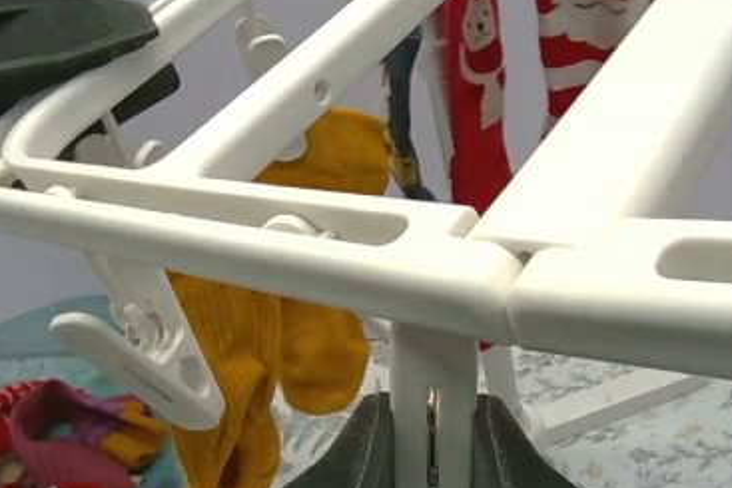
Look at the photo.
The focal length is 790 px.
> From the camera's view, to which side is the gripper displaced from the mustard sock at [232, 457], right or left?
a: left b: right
b
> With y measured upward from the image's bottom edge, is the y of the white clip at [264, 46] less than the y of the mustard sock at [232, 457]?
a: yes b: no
b
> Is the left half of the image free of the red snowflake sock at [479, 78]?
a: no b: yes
b
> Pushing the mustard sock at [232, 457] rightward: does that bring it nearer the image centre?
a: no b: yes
b
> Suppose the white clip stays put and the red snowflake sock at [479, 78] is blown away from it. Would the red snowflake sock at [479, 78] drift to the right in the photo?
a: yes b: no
a
